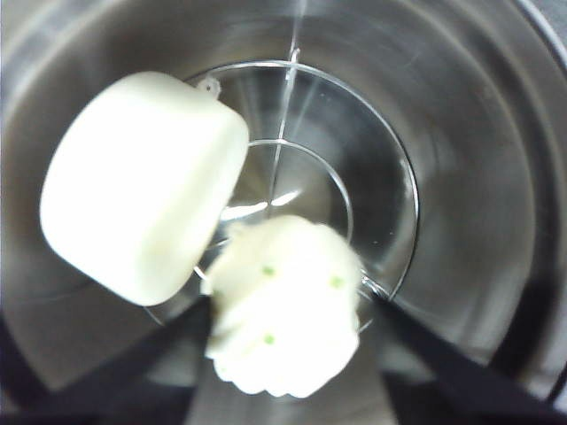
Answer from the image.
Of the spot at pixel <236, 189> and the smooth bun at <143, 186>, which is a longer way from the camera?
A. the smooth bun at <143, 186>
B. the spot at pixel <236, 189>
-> B
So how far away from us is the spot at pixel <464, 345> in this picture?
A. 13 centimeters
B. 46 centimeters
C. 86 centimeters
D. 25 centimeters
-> A
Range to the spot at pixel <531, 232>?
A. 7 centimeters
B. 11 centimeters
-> B
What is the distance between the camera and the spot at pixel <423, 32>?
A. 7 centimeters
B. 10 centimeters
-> B
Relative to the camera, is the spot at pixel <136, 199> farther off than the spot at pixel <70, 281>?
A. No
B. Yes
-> A
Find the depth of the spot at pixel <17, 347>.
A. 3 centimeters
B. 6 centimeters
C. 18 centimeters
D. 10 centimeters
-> D
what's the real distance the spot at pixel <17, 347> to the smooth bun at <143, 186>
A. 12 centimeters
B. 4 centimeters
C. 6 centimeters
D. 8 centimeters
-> C
